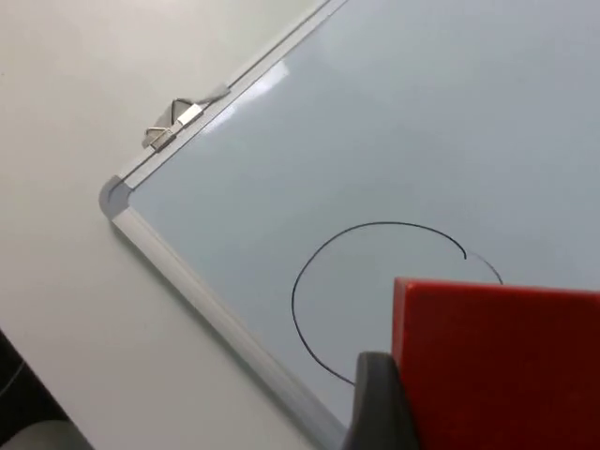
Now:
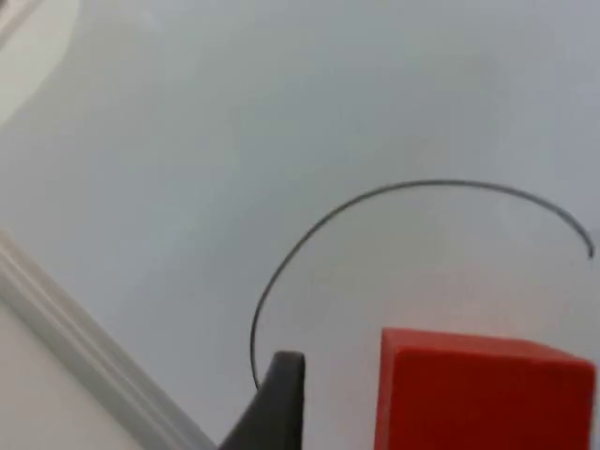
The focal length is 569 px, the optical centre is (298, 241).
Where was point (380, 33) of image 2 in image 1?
[357, 152]
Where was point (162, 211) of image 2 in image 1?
[247, 235]
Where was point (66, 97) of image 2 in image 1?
[201, 179]
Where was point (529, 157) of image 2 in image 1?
[429, 212]
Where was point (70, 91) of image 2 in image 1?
[203, 176]
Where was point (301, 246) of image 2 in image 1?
[316, 253]
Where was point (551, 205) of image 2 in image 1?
[440, 235]
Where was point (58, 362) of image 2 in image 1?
[188, 312]
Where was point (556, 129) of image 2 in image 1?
[442, 199]
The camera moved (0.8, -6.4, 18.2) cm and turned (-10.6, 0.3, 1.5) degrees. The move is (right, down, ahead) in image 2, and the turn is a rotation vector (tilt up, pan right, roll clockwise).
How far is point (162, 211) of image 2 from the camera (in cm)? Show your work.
Same point in image 1: (247, 235)
Lens distortion: small
With the camera's turn undone = (247, 235) rotated by (10.6, -0.3, -1.5) degrees = (241, 130)
Disparity in y = 130 − 211 = -81 px
Pixels from centre = 130 − 241 = -111 px
Depth = (focal length × move down − pixels from centre × move ahead) / disparity = (569 × (-6.4) − (-111) × 18.2) / (-81) = (-3641.6 − (-2020.2)) / (-81) = -1621.4 / (-81) = 20.0 cm
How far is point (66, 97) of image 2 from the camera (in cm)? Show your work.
Same point in image 1: (201, 179)
Lens distortion: small
With the camera's turn undone = (201, 179) rotated by (10.6, -0.3, -1.5) degrees = (191, 72)
Disparity in x = 191 − 66 = 125 px
Pixels from centre = 191 − 298 = -107 px
Depth = (focal length × move right − pixels from centre × move ahead) / disparity = (569 × 0.8 − (-107) × 18.2) / 125 = (455.2 − (-1947.4)) / 125 = 2402.6 / 125 = 19.2 cm
